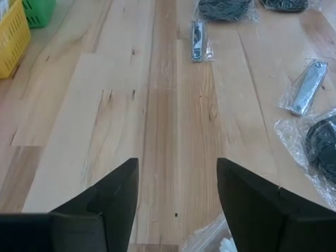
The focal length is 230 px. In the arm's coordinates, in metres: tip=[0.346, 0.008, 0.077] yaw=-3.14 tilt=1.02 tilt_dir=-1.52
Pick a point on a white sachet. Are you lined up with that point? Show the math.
White sachet: pixel (215, 237)
Going straight down, the gripper lands at: (181, 221)
Gap right in the image ≈ 0.025 m
Gap up in the image ≈ -0.012 m
Image right, in the arm's axes = (cos(yaw), sin(yaw)) = (cos(-3.14), sin(-3.14)) = (-1.000, -0.002)
Image up, in the arm's axes = (-sin(yaw), cos(yaw)) = (0.002, -1.000)
Move = gap right · image right + gap up · image up = 0.025 · (-1.000, -0.002) + (-0.012) · (0.002, -1.000) = (-0.025, 0.012) m
Target = tip + move = (0.346, 0.008) + (-0.025, 0.012) = (0.321, 0.020) m
Distance to move = √((-0.025)² + 0.012²) = 0.028 m
Lined up (within 0.02 m)? 0.028 ≥ 0.02, so no
